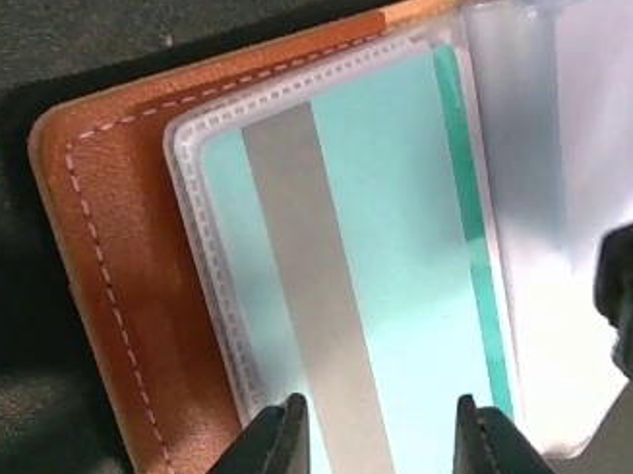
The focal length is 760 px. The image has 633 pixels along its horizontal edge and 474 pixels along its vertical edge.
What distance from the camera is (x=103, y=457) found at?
10.3 centimetres

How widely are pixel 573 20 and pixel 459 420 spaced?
3.12 inches

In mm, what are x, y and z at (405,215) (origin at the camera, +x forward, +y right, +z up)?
(124, 15, 4)

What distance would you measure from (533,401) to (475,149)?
55mm

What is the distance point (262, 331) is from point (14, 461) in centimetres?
3.4

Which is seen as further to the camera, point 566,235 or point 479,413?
point 566,235

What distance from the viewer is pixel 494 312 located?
0.471 feet

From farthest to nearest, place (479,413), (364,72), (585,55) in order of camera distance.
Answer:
(585,55) → (364,72) → (479,413)

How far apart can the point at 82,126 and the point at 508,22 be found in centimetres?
7.7

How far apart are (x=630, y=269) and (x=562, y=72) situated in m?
0.041

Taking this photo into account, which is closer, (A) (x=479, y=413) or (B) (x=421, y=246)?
(A) (x=479, y=413)

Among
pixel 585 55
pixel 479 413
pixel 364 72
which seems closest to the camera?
pixel 479 413

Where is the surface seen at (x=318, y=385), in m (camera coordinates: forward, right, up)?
(0.116, 0.000, -0.022)

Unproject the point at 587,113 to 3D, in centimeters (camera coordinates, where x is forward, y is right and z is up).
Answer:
(14.1, 5.2, 2.4)

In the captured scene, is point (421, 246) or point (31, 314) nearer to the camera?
point (31, 314)

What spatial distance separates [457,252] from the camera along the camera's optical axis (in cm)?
13.4

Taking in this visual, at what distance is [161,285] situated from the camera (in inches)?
3.94

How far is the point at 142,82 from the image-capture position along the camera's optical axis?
95 mm

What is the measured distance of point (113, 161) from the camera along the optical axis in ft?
0.308

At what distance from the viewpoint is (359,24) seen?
0.117 metres

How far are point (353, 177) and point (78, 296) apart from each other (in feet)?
0.141

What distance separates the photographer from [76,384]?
99 mm

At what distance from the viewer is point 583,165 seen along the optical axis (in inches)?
5.60
